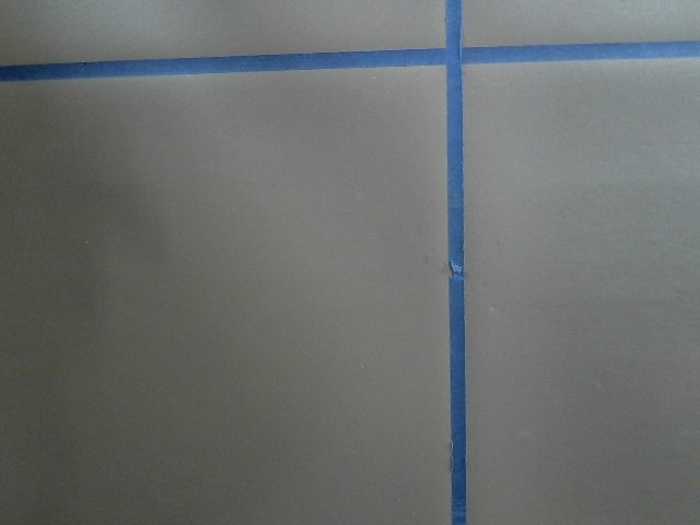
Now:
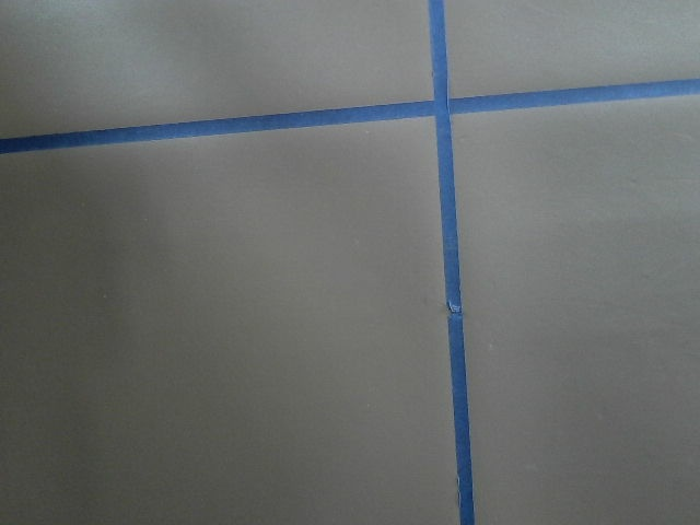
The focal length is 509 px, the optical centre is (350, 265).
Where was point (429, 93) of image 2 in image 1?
[441, 40]
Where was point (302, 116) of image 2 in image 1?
[305, 58]
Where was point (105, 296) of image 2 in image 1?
[87, 243]
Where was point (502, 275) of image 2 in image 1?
[507, 235]
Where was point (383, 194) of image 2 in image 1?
[388, 145]
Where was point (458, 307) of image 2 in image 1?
[460, 268]
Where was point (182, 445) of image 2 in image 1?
[165, 402]
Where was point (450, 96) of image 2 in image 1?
[462, 45]
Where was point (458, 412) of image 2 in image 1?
[455, 376]
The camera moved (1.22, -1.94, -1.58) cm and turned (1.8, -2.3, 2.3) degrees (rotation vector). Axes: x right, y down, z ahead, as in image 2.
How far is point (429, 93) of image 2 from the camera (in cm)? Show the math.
Match in image 1: (441, 40)
Lens distortion: small
With the camera's turn undone = (441, 40) rotated by (-1.8, 2.3, -2.3) degrees = (452, 53)
Shift in y = 53 - 93 = -40 px
Pixels from centre = 53 - 265 = -212 px
Depth = (focal length × move down - pixels from centre × move ahead) / shift = (509 × (-1.94) - (-212) × (-1.58)) / (-40) = (-987.46 - 334.96) / (-40) = -1322.42 / (-40) = 33.1 cm
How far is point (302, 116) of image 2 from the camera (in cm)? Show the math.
Match in image 1: (305, 58)
Lens distortion: small
With the camera's turn undone = (305, 58) rotated by (-1.8, 2.3, -2.3) degrees = (318, 79)
Shift in y = 79 - 116 = -37 px
Pixels from centre = 79 - 265 = -186 px
Depth = (focal length × move down - pixels from centre × move ahead) / shift = (509 × (-1.94) - (-186) × (-1.58)) / (-37) = (-987.46 - 293.88) / (-37) = -1281.34 / (-37) = 34.6 cm
